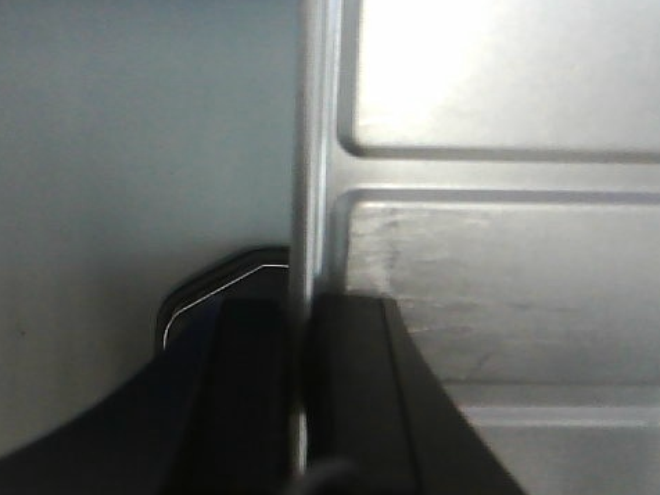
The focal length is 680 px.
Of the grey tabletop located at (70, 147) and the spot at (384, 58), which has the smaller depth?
The spot at (384, 58) sits closer.
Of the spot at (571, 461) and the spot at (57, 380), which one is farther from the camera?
Farther: the spot at (57, 380)
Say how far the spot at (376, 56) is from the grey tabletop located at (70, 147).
84.3 centimetres
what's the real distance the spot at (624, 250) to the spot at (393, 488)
roughly 8.0 centimetres
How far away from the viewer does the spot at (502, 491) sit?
I'd say 6.9 centimetres.
